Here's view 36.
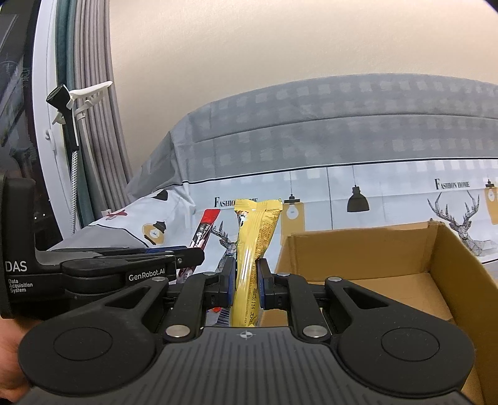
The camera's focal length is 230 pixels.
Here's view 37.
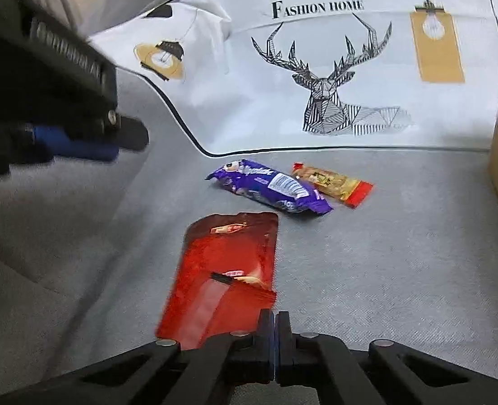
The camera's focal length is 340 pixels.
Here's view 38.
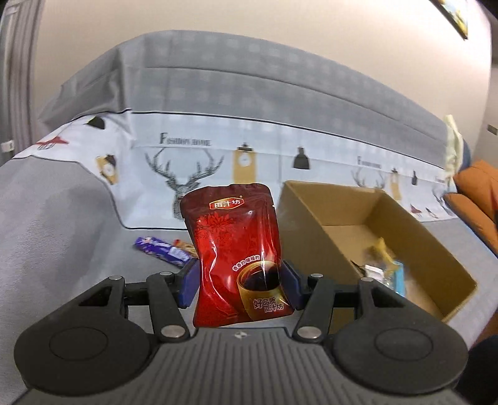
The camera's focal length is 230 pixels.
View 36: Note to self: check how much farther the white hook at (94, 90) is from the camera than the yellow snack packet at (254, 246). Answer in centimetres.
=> The white hook at (94, 90) is farther from the camera than the yellow snack packet at (254, 246) by 46.0 cm.
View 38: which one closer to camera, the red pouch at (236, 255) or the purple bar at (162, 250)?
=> Of the red pouch at (236, 255) and the purple bar at (162, 250), the one in front from the camera's view is the red pouch.
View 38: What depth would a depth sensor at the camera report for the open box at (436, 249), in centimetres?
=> Measured from the camera, the open box at (436, 249) is 34.1 cm away.
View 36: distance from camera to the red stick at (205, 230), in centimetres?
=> In camera coordinates, the red stick at (205, 230) has a depth of 25.6 cm.
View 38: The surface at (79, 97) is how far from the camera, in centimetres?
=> Along the camera's viewing axis, the surface at (79, 97) is 45.2 cm out.
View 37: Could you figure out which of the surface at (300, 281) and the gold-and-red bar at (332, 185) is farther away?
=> Measured from the camera, the farther of the surface at (300, 281) and the gold-and-red bar at (332, 185) is the gold-and-red bar at (332, 185).
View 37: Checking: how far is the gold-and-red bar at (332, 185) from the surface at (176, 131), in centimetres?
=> A straight line from the gold-and-red bar at (332, 185) to the surface at (176, 131) would be 16.3 cm long.
